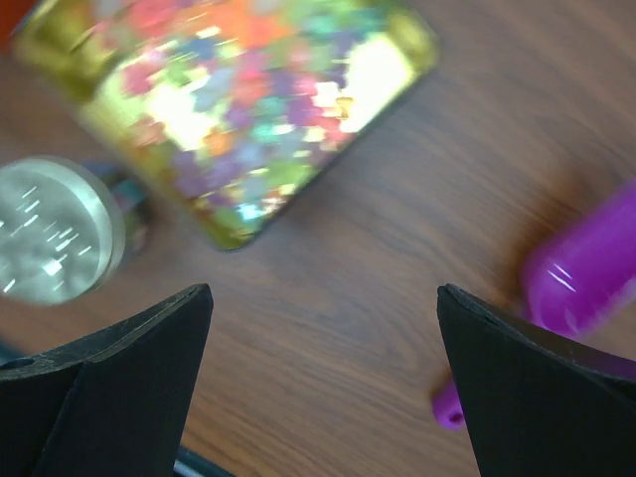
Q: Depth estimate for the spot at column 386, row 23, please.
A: 24.3cm.
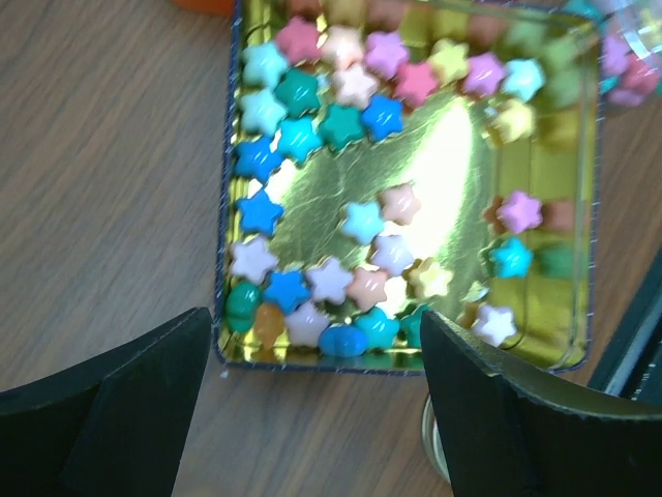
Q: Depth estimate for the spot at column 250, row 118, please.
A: 19.8cm.
